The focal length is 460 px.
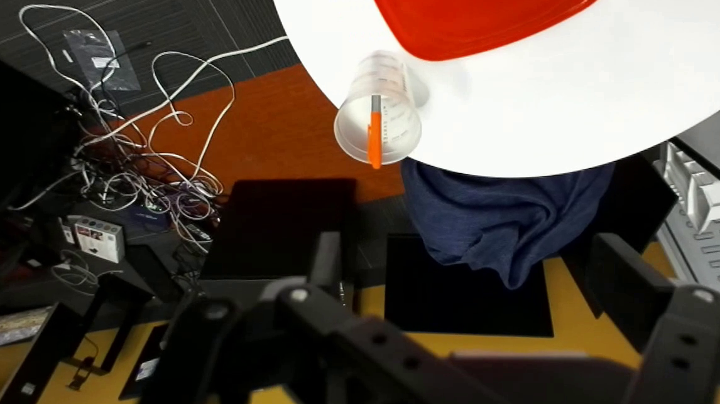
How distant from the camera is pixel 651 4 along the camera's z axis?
0.491 metres

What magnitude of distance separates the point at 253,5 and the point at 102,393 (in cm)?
171.8

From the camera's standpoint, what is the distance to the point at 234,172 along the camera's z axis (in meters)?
1.597

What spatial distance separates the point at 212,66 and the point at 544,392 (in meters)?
1.378

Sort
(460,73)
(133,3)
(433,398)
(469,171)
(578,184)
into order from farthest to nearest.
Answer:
(133,3) > (578,184) > (469,171) > (460,73) > (433,398)

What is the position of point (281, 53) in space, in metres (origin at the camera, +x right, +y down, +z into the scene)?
(-0.214, -0.409, 1.272)

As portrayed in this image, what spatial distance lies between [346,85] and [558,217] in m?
0.503

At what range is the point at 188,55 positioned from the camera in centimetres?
130.6

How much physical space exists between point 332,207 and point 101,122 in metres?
0.778

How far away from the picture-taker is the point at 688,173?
1330 millimetres

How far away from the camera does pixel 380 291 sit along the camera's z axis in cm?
191.7

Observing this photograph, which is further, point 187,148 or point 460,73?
point 187,148

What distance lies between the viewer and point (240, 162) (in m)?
1.567

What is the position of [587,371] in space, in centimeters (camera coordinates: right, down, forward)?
(4.5, 3.4, 9.0)

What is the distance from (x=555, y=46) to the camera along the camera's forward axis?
1.725 feet

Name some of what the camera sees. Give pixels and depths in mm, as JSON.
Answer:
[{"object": "red plate", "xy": [492, 10], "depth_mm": 488}, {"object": "cup", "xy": [394, 91], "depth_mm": 464}, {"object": "table", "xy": [568, 116], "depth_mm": 595}]

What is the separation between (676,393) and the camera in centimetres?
7.4

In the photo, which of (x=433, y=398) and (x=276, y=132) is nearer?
(x=433, y=398)
